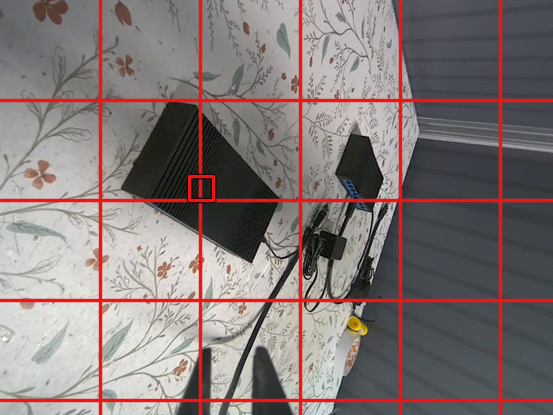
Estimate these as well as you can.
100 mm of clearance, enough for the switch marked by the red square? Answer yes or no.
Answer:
Yes
